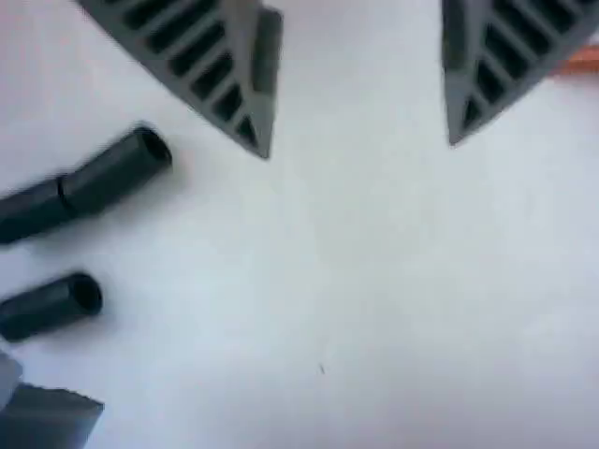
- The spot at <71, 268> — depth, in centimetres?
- The spot at <71, 268> sits about 24.7cm away.
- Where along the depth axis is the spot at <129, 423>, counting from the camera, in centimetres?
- Depth: 25.0cm.
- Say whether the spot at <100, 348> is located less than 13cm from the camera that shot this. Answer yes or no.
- no
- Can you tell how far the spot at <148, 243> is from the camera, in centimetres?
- The spot at <148, 243> sits about 25.6cm away.
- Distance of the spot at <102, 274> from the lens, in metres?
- Somewhere near 0.251m.
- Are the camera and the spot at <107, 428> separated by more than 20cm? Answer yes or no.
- yes
